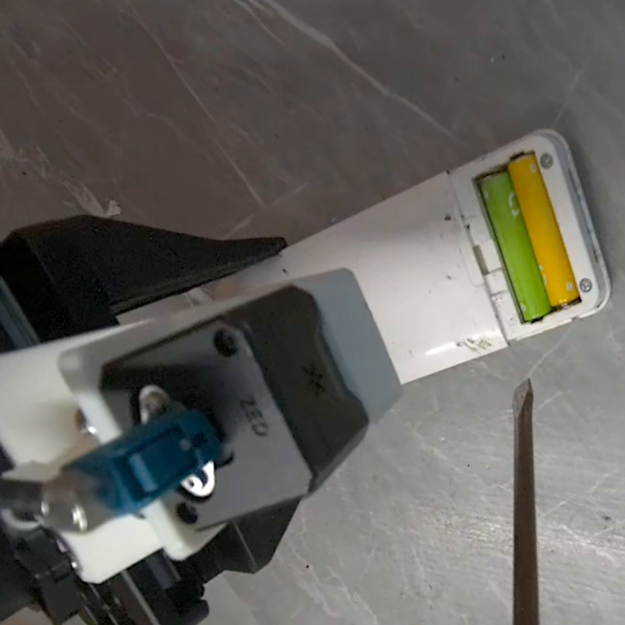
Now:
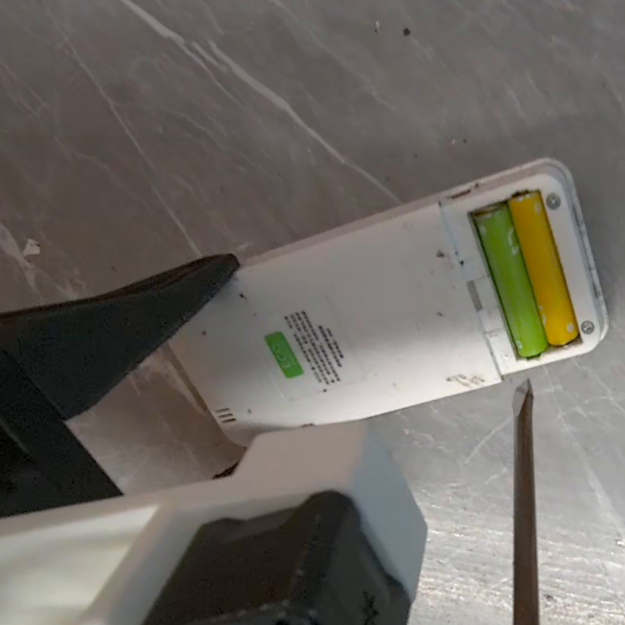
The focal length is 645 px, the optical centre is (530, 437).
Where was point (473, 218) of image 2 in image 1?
moved
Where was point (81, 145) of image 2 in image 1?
[148, 105]
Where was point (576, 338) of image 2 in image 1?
moved
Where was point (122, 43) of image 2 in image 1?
out of view
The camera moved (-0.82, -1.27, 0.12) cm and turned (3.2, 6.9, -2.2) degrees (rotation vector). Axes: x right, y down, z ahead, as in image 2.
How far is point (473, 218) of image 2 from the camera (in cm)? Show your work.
Same point in image 1: it moved, so can't triangulate
Depth ~ 18.3 cm
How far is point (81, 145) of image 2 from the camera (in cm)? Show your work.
Same point in image 1: (148, 105)
Lens distortion: small, but non-square pixels can throw off triangulation
Depth ~ 23.1 cm
